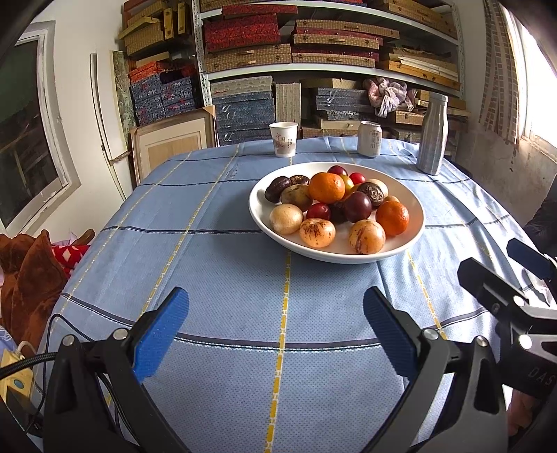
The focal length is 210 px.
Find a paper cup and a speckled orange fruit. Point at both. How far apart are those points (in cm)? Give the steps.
Paper cup: at (283, 132), depth ≈ 48.3 cm
Speckled orange fruit: at (326, 186), depth ≈ 25.8 cm
Difference in the image plane ≈ 18.6 cm
Depth difference = 48.3 − 25.8 = 22.5 cm
Distance = √(difference in the image plane² + depth difference²) = √(18.6² + 22.5²) = 29.2 cm
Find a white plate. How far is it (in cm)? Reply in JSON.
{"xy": [401, 192], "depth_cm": 30.7}
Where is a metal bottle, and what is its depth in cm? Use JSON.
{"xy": [436, 123], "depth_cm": 35.3}
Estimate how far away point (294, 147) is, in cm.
52.2
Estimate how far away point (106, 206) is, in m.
1.071
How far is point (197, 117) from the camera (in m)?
1.148
